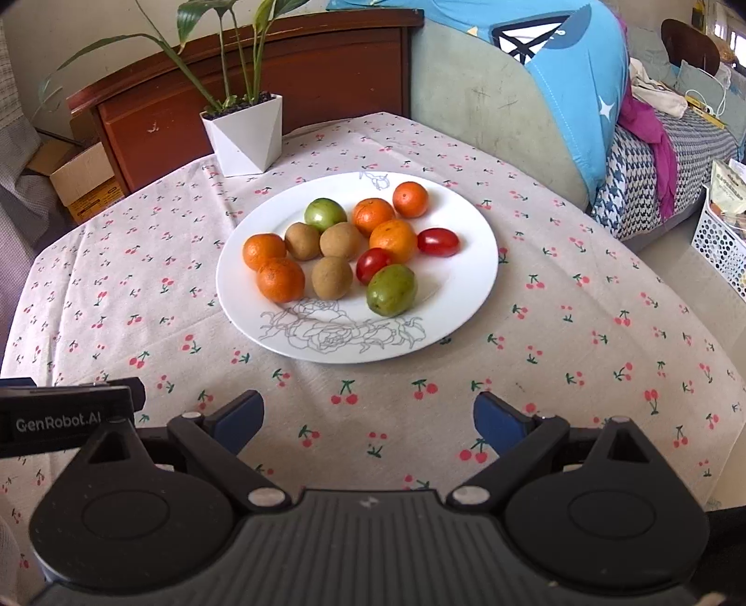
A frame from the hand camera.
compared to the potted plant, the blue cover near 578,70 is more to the right in this shot.
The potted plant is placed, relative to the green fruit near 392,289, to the left in this shot.
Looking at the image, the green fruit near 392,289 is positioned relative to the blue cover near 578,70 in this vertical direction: down.
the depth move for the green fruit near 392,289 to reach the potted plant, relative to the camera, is farther
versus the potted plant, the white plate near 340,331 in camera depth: closer
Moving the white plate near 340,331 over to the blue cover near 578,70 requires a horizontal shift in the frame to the right.
